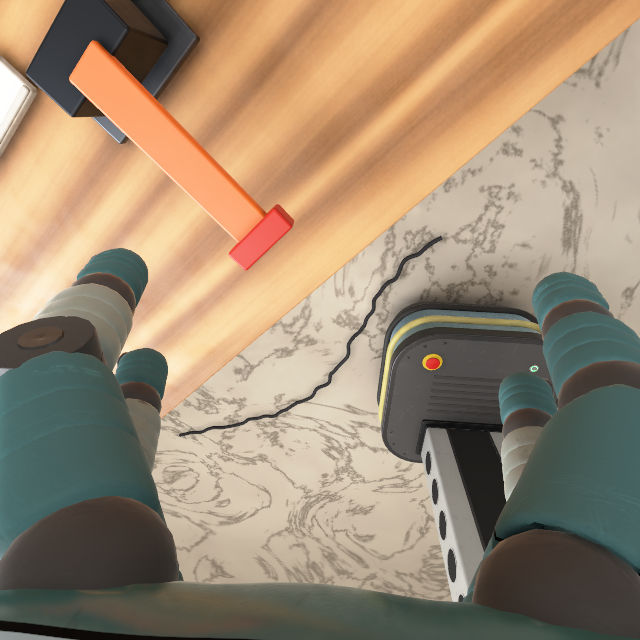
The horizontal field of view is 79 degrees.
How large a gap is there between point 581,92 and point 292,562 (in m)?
2.04

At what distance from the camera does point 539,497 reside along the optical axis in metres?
0.05

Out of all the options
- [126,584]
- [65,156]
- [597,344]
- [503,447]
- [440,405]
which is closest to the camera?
[126,584]

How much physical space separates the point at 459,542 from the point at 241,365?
80.7cm

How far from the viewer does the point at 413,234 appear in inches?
40.93

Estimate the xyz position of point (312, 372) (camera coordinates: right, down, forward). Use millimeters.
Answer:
(-25, 174, 1281)

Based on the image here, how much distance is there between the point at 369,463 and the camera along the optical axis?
1471mm

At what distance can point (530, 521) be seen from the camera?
46 mm

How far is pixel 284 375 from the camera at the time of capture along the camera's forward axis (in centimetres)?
129.4

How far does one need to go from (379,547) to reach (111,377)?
195.8cm

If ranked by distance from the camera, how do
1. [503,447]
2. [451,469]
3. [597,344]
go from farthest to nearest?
1. [451,469]
2. [503,447]
3. [597,344]

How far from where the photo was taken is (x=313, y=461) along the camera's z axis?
4.869 ft

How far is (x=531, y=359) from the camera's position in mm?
920

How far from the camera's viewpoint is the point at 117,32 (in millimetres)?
197

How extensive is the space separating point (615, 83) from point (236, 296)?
3.357 ft

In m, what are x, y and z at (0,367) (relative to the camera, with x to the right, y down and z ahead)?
(-0.053, 0.008, 0.064)

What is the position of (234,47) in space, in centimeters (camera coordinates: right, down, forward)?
(-5.5, -17.4, 24.7)

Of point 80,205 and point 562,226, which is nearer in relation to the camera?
point 80,205

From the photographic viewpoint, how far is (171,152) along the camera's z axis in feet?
0.72

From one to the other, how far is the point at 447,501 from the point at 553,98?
0.93m

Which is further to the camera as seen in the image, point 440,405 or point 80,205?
point 440,405

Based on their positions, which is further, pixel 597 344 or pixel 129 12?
pixel 129 12

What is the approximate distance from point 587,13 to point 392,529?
1.80 m
